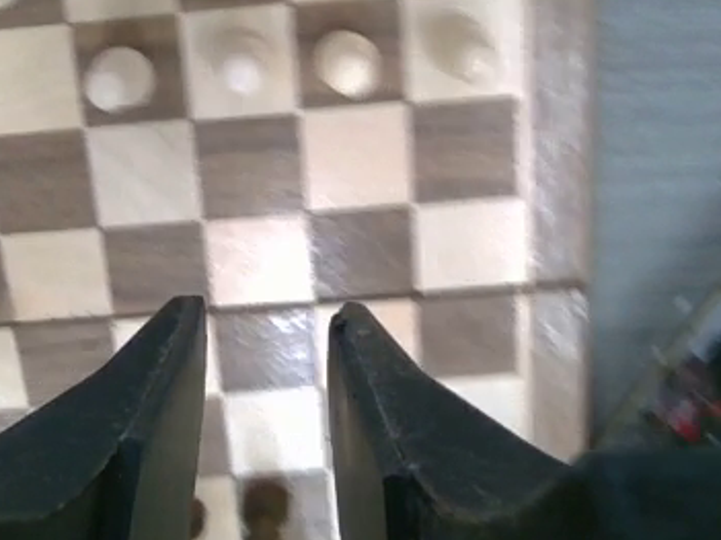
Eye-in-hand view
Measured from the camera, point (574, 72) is 10 inches away.
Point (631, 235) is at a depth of 12 inches.
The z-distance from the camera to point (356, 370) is 4 inches.
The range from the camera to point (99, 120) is 10 inches.
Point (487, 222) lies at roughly 10 inches from the camera.
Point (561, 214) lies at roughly 10 inches from the camera.
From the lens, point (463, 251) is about 10 inches away.
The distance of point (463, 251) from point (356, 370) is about 6 inches.
